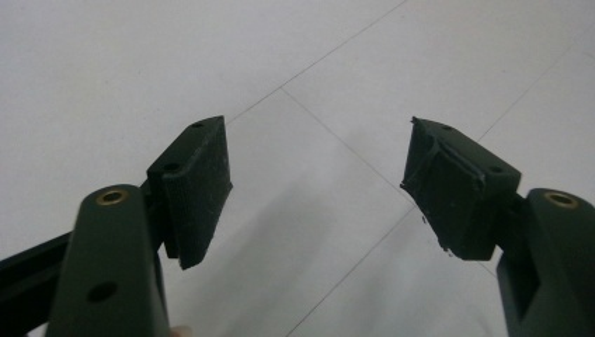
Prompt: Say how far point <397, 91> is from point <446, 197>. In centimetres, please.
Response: 9.3

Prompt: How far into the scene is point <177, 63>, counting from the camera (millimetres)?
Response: 177

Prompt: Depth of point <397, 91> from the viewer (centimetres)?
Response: 16.5

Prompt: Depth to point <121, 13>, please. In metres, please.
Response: 0.198

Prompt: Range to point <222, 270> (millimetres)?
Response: 125

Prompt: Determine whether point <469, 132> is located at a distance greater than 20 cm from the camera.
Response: No

